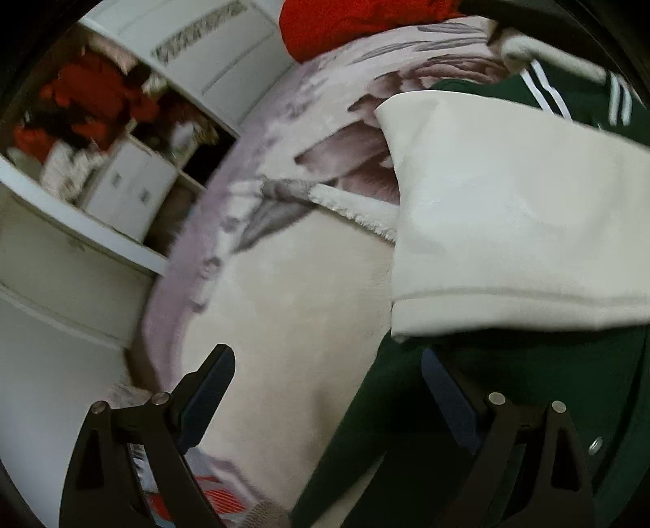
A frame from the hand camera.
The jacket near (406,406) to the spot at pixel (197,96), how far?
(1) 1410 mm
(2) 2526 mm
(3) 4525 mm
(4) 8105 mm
1
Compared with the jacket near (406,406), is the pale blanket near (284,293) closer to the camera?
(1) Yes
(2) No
2
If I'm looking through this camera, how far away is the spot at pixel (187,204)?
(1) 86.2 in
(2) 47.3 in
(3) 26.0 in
2
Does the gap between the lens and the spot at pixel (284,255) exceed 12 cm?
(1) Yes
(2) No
1
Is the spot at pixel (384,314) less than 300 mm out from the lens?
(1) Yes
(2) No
1
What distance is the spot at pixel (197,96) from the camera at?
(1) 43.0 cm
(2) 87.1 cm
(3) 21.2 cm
2
